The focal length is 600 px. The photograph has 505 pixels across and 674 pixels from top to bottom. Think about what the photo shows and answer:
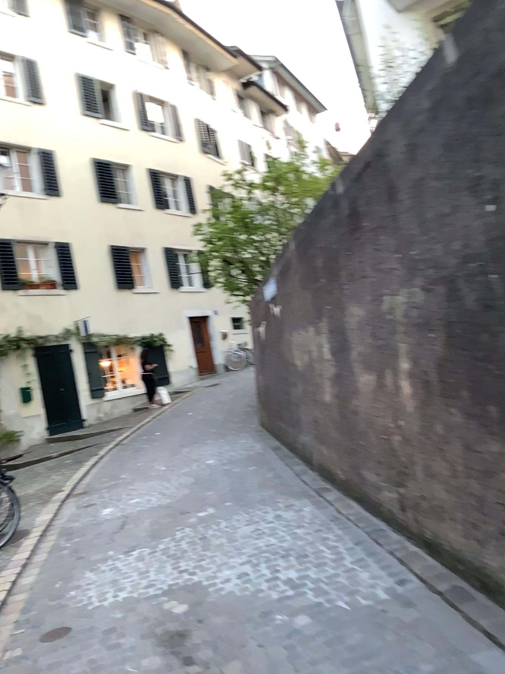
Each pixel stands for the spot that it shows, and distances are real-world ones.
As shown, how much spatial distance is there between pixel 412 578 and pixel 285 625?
773mm

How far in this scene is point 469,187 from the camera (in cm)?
281

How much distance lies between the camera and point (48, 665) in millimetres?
3133

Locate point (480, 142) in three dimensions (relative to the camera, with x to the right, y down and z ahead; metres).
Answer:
(1.01, -0.86, 2.68)

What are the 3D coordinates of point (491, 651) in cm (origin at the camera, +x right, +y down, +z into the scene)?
(100, 132, 253)

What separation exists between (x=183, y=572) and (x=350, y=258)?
257 centimetres

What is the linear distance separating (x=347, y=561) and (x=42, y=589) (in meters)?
2.23

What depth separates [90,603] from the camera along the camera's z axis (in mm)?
3855

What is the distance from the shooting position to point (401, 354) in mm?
3766

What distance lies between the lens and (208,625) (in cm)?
322

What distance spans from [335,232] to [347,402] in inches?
54.8

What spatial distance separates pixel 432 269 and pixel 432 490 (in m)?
1.25

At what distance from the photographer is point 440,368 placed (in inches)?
128

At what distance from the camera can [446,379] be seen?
320 cm

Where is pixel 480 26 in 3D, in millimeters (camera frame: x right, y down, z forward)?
(983, -1339, 2607)

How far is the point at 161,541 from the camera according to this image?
16.0 ft

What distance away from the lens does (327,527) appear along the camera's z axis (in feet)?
14.7

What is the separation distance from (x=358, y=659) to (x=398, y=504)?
4.76ft
